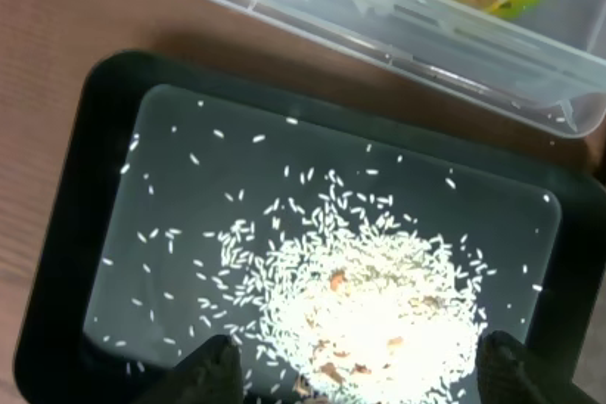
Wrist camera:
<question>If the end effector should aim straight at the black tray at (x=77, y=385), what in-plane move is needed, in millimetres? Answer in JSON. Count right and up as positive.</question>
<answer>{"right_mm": -152, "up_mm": -140}</answer>
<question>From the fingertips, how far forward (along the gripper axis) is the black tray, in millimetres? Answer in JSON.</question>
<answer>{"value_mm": 116}</answer>
